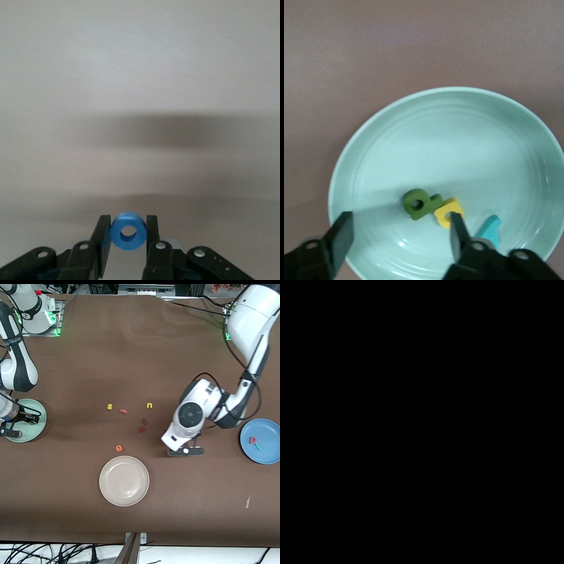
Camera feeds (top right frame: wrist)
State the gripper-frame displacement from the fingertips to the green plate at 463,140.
The move that takes the tool tip to the green plate at 463,140, in its own frame, is 50 mm to the right, 56 mm up and 36 mm forward.
